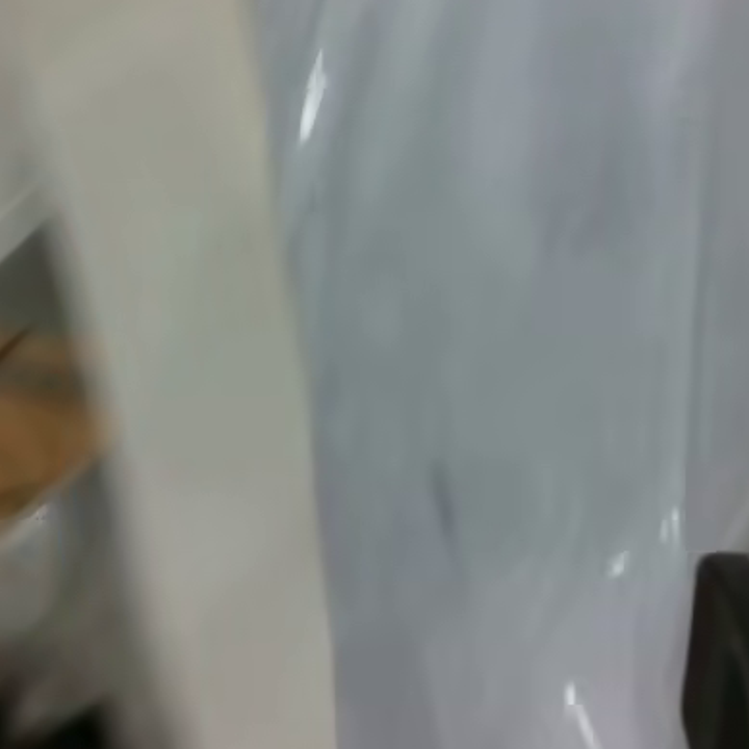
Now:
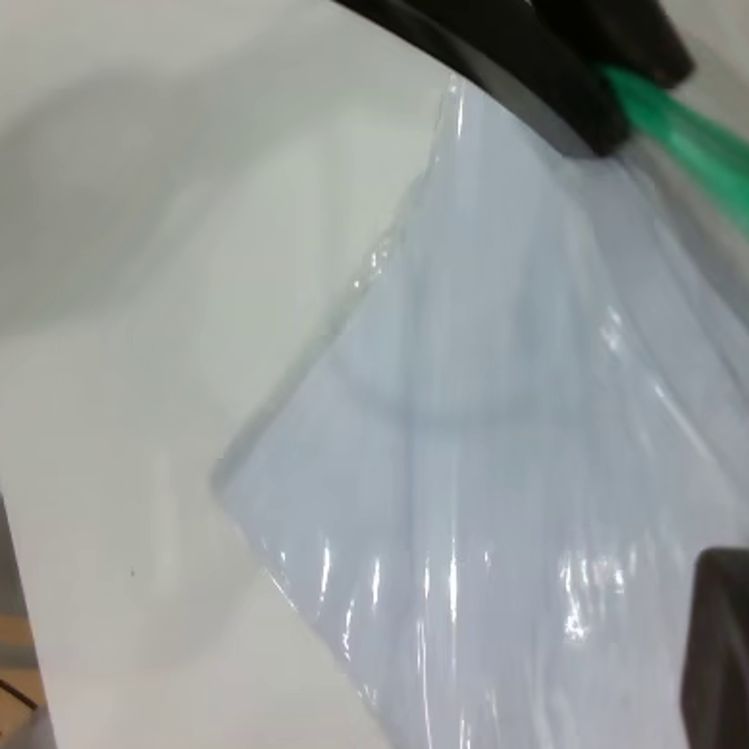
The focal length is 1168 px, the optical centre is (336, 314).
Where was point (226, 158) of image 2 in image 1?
out of view
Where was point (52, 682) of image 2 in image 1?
[130, 455]
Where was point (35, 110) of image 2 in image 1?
out of view
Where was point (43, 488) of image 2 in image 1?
[101, 220]
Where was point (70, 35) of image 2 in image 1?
out of view
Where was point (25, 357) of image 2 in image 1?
[66, 52]
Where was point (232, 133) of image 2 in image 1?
out of view
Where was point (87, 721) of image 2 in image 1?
[176, 503]
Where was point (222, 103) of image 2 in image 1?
out of view
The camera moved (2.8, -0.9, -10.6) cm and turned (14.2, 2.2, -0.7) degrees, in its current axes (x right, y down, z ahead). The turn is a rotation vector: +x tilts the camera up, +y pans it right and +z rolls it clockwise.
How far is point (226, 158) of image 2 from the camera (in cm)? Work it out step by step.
Same point in image 1: out of view, so can't triangulate
Estimated depth ≈ 45.4 cm
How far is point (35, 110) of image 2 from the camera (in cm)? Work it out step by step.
Same point in image 1: out of view, so can't triangulate
Estimated depth ≈ 54.3 cm
